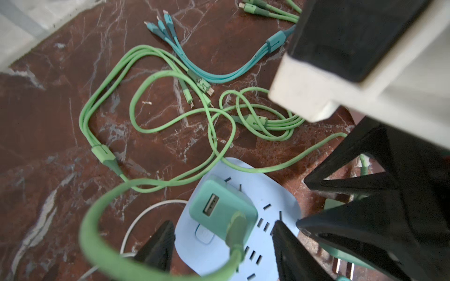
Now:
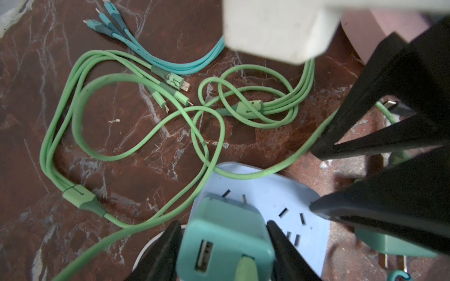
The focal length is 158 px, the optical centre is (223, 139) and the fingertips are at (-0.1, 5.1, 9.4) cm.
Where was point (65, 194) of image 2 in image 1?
[93, 148]
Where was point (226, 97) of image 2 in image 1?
[240, 108]
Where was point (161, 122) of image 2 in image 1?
[185, 114]
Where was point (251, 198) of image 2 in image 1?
[245, 188]
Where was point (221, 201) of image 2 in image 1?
[224, 182]
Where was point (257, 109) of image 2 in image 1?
[262, 124]
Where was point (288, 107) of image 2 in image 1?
[286, 128]
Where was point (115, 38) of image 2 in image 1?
[166, 41]
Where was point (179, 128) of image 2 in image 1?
[197, 122]
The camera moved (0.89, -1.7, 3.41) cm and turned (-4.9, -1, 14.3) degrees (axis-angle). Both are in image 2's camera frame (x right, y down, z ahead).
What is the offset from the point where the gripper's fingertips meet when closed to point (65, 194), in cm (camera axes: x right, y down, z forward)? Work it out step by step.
Match in image 1: (93, 148)
Lens distortion: small
With the camera's turn undone = (93, 148) rotated by (4.9, 1, -14.3) degrees = (103, 165)
Shift in x = 103 - 65 = 38 px
Pixels from centre = 103 - 223 = -120 px
Depth = (focal length · move right - pixels from centre · move ahead) / shift = (158 · 0.89 - (-120) · 3.41) / 38 = (140.62 - (-409.2)) / 38 = 549.82 / 38 = 14.5 cm
Right of the camera ≈ -14.7 cm
Down from the camera ≈ 4.7 cm
Offset = (right, down, depth) - fingertips = (-14.7, 4.7, 14.5) - (-0.1, 5.1, 9.4) = (-14.6, -0.4, 5.1) cm
Between the fingers? no
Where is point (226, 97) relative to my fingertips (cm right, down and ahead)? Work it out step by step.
Match in image 1: (240, 108)
Lens distortion: small
With the camera's turn undone = (240, 108) rotated by (4.9, 1, -14.3) degrees = (233, 90)
Shift in x = 233 - 226 = 7 px, too small to triangulate
Estimated depth ≈ 14.9 cm
Right of the camera ≈ 0.3 cm
Down from the camera ≈ -3.7 cm
Offset = (right, down, depth) - fingertips = (0.3, -3.7, 14.9) - (-0.1, 5.1, 9.4) = (0.4, -8.8, 5.5) cm
Between the fingers? no
